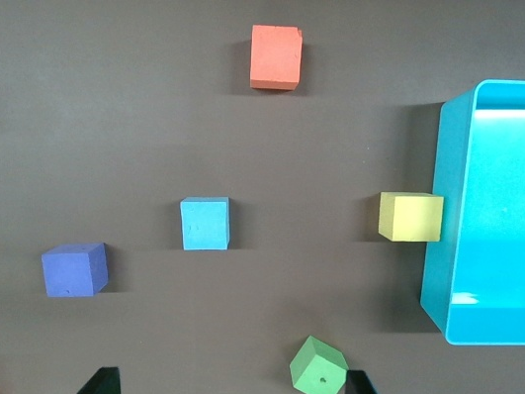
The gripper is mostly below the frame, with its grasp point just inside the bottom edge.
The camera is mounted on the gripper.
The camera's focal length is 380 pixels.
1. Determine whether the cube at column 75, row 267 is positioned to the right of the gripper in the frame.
No
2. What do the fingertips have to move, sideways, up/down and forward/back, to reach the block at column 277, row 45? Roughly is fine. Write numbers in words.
Right by thirty-two millimetres, up by two hundred fifty-three millimetres, forward by three hundred fifteen millimetres
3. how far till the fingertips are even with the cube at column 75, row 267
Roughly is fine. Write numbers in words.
Three hundred forty millimetres
